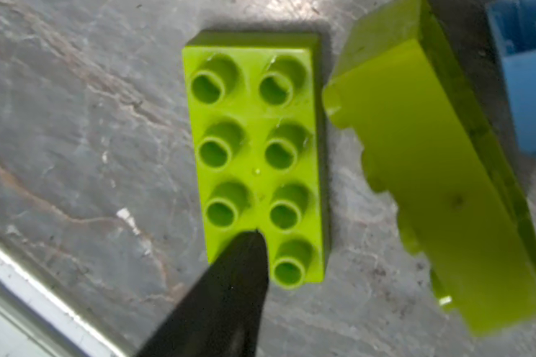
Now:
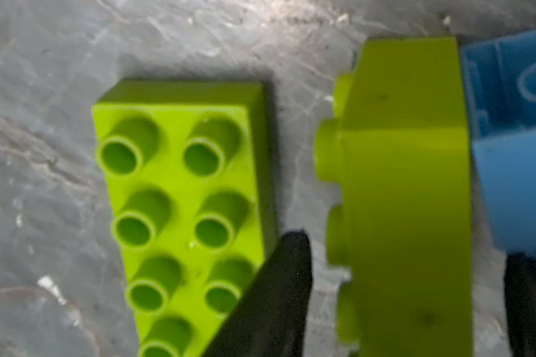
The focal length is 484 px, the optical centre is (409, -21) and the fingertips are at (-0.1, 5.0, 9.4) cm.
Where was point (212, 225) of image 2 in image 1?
[278, 150]
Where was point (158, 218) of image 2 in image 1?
[233, 143]
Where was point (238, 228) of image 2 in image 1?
[300, 153]
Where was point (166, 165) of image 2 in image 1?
[243, 97]
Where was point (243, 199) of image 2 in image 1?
[304, 129]
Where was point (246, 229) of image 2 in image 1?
[306, 155]
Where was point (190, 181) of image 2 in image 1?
[261, 112]
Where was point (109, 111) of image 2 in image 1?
[195, 53]
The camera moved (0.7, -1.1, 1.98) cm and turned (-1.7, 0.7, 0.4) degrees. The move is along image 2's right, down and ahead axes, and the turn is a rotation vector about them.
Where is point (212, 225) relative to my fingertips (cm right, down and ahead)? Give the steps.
In image 1: (278, 150)
Lens distortion: small
Corrected for the turn = (278, 150) rotated by (1.7, -0.7, -0.4) degrees = (274, 135)
Parallax in y = 135 - 225 = -90 px
Pixels from centre = 135 - (-21) = 156 px
Depth = (focal length × move down - pixels from centre × move ahead) / parallax = (484 × (-1.1) - 156 × 1.98) / (-90) = (-532.4 - 308.88) / (-90) = -841.28 / (-90) = 9.3 cm
Right of the camera ≈ -3.8 cm
Down from the camera ≈ 4.5 cm
Offset = (right, down, depth) - fingertips = (-3.8, 4.5, 9.3) - (-0.1, 5.0, 9.4) = (-3.7, -0.5, -0.1) cm
Between the fingers? maybe
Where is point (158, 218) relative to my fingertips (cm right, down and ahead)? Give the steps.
In image 1: (233, 143)
Lens distortion: small
Corrected for the turn = (233, 143) rotated by (1.7, -0.7, -0.4) degrees = (229, 129)
Parallax in y = 129 - 218 = -89 px
Pixels from centre = 129 - (-21) = 150 px
Depth = (focal length × move down - pixels from centre × move ahead) / parallax = (484 × (-1.1) - 150 × 1.98) / (-89) = (-532.4 - 297) / (-89) = -829.4 / (-89) = 9.3 cm
Right of the camera ≈ -4.8 cm
Down from the camera ≈ 4.3 cm
Offset = (right, down, depth) - fingertips = (-4.8, 4.3, 9.3) - (-0.1, 5.0, 9.4) = (-4.7, -0.7, -0.1) cm
Between the fingers? maybe
